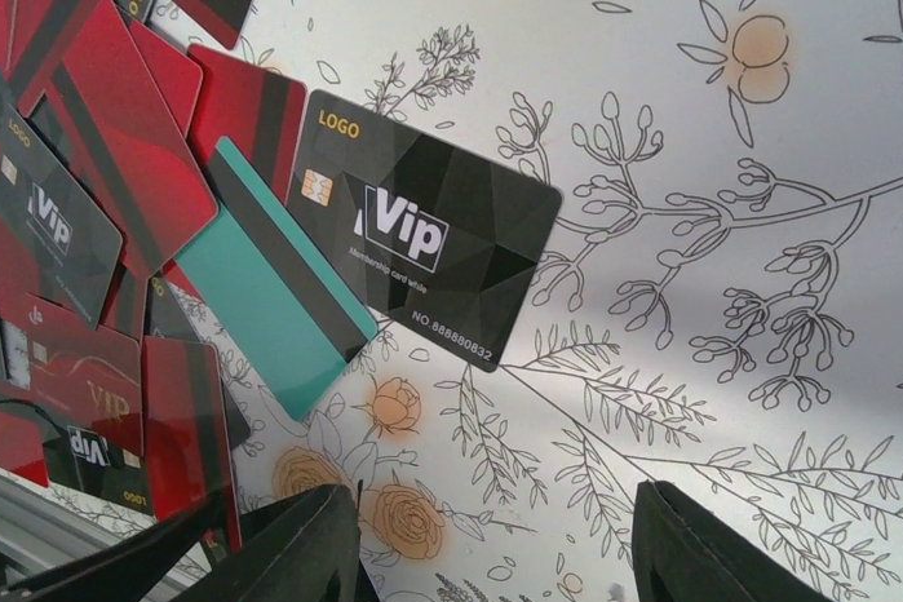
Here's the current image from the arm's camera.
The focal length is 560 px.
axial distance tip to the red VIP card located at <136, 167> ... 5.1 inches
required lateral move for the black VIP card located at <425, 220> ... left
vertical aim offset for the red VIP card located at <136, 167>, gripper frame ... up 1.3 inches
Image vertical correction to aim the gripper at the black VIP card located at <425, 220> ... up
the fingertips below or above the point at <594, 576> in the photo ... above
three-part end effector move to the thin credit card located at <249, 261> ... left 3.4 inches / up 0.3 inches / forward 4.1 inches
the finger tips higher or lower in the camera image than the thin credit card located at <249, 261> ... lower
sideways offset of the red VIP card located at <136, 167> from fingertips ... left 5.3 inches
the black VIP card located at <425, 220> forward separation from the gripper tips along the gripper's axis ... 3.1 inches
